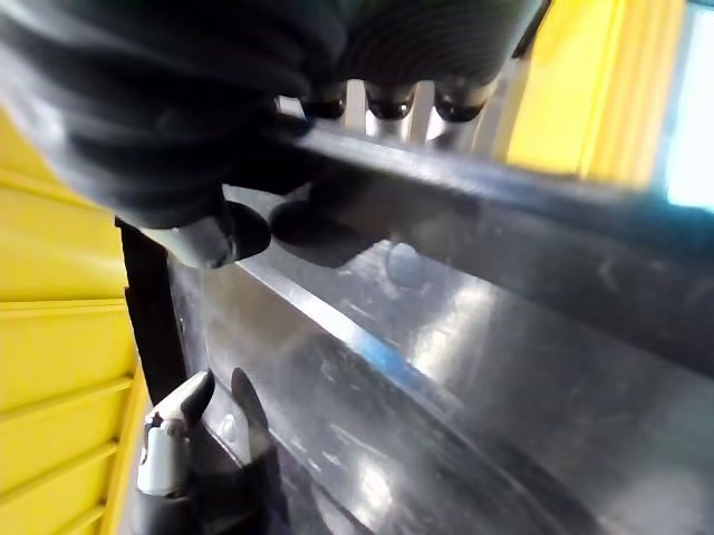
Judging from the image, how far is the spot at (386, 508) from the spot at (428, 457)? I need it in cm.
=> 3.5 centimetres.
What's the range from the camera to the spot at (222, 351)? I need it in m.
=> 0.196 metres.
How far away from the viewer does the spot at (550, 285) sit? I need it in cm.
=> 8.4 centimetres.
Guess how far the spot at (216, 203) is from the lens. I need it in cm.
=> 9.7 centimetres.
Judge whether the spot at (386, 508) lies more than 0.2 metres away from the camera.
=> Nope.
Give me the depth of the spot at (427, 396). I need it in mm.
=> 112 millimetres.
